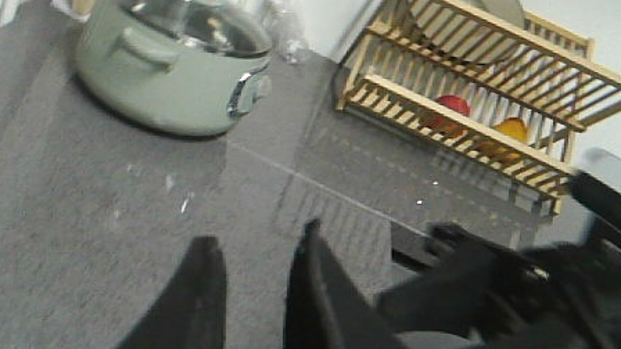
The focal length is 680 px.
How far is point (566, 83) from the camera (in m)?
1.233
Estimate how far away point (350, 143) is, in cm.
112.2
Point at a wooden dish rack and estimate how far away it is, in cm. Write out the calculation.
Position in the image: (548, 83)
Endpoints: (366, 26), (582, 131)
Apparent size = √((582 - 366)² + (131 - 26)²) = 240 px
Physical size ≈ 44.0 cm
Depth = focal length × physical size / apparent size = 680 × 44.0 / 240 = 124.7 cm
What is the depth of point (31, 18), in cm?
103.4
